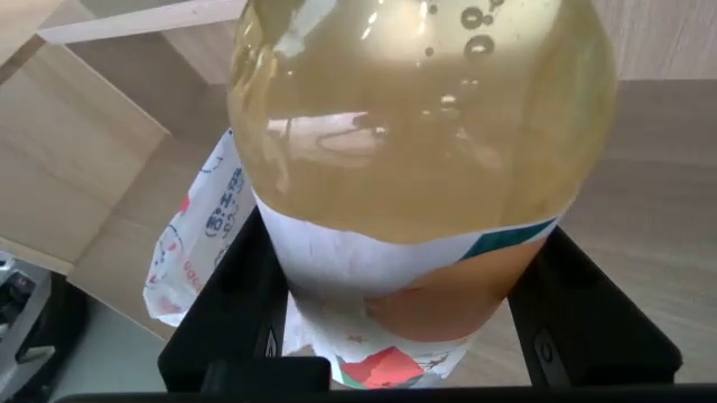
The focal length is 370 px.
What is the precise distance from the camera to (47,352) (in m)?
1.382

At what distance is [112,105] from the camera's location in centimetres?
66.5

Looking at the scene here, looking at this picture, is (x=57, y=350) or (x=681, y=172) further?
(x=57, y=350)

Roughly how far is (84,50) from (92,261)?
1.178 feet

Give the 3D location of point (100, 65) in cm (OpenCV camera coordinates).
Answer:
(-44.6, -23.3, 63.1)

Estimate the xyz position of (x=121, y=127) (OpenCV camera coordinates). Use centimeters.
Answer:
(-44.1, -13.6, 68.2)

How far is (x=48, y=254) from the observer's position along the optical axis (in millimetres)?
626

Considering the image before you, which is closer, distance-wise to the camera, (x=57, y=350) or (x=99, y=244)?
(x=99, y=244)

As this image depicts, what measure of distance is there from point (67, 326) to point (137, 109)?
4.017 ft

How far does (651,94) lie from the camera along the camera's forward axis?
335mm

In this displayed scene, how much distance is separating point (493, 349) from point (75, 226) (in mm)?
718

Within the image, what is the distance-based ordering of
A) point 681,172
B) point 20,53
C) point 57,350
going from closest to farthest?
point 681,172
point 20,53
point 57,350

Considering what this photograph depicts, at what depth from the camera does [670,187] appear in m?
0.283

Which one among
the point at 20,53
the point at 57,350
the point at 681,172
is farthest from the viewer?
the point at 57,350

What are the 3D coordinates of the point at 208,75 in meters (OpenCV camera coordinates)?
(-0.279, -0.234, 0.688)

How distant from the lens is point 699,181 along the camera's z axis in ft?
0.912

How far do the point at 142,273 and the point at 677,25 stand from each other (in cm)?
71.6

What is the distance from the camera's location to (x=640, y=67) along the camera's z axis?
353 mm

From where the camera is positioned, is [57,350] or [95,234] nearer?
[95,234]

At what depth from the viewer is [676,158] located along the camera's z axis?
0.295 metres

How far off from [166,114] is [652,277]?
30.87 inches

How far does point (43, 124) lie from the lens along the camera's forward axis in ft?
1.973

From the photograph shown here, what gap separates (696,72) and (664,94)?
0.126 feet
